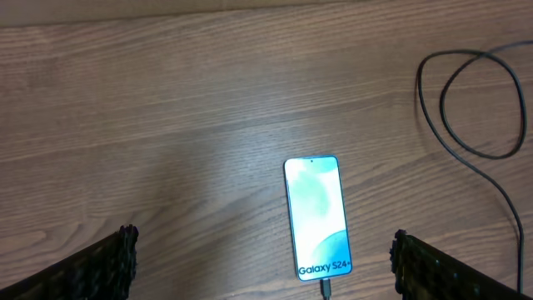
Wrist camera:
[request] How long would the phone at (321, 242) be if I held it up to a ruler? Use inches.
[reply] 6.2 inches.
